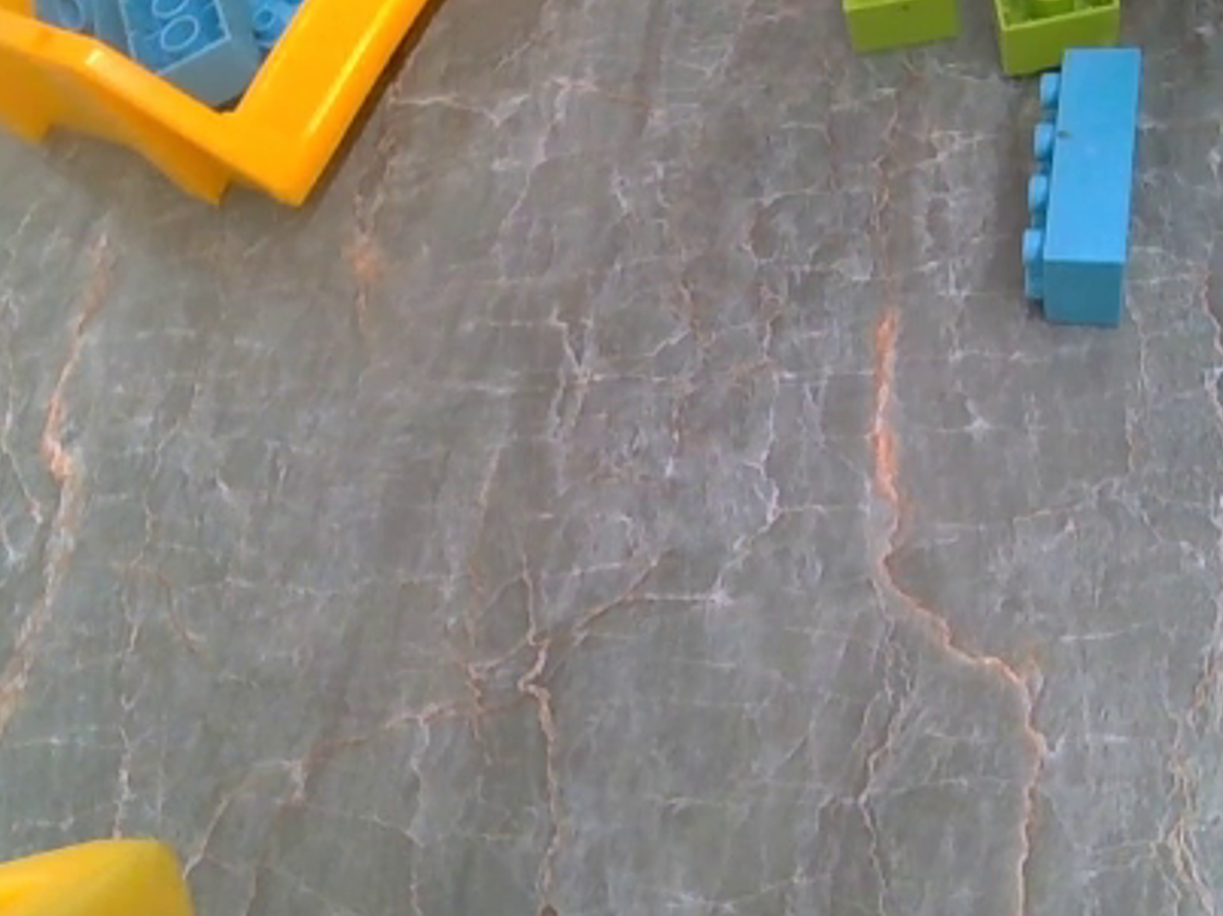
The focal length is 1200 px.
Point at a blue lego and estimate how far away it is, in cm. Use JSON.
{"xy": [1087, 135], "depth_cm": 29.6}
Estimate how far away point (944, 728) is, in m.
0.28
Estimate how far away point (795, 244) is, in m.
0.34
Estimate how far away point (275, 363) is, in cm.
36.6
